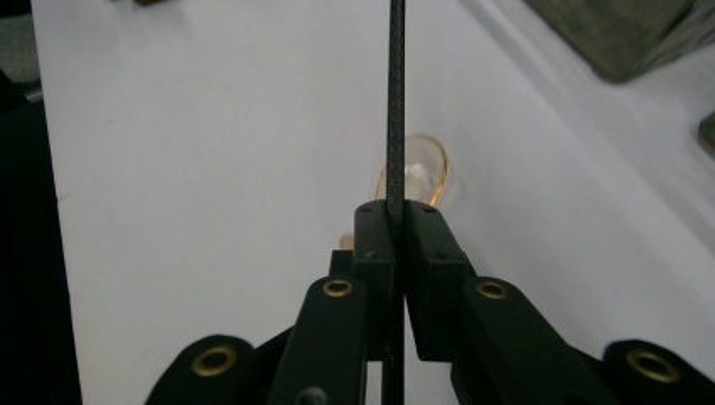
Which one is less deep in the scene, the chopstick at pixel column 395, row 102 or the spot at column 491, row 343?
=> the spot at column 491, row 343
Which one is less deep in the scene, the spot at column 675, row 129 or the spot at column 407, row 208?
=> the spot at column 407, row 208
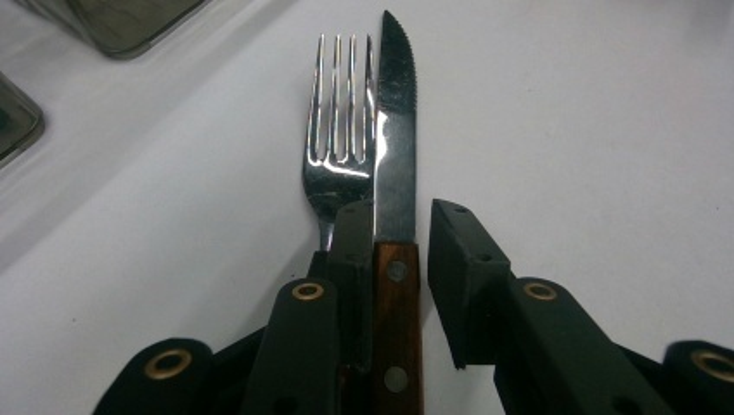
Which one is less deep in the scene, the wooden-handled knife at pixel column 393, row 163 or the spot at column 369, row 44?
=> the wooden-handled knife at pixel column 393, row 163
Which one is less deep in the scene, the spot at column 395, row 350 or the spot at column 109, row 153?
=> the spot at column 395, row 350
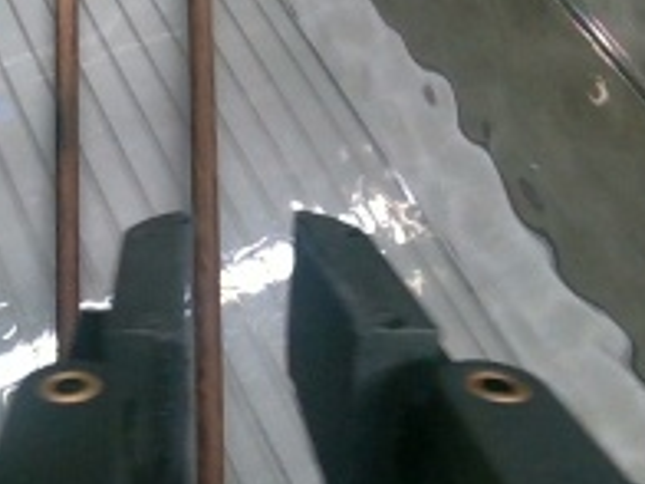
Which one is less deep in the scene, the spot at column 18, row 1 or the spot at column 27, row 360?
=> the spot at column 27, row 360
Which one is less deep in the scene, the spot at column 255, row 413 or the spot at column 327, row 130?
=> the spot at column 255, row 413
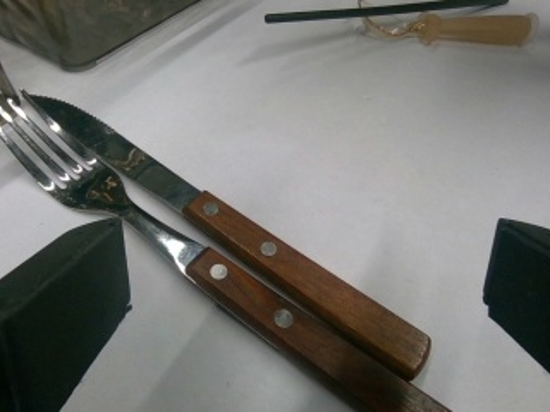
Which one is less deep in the scene, the wooden-handled steel fork at pixel column 165, row 246 or the spot at column 76, row 91?
=> the wooden-handled steel fork at pixel column 165, row 246
Which one is less deep in the scene, the spot at column 543, row 328 or the spot at column 511, row 141?
=> the spot at column 543, row 328
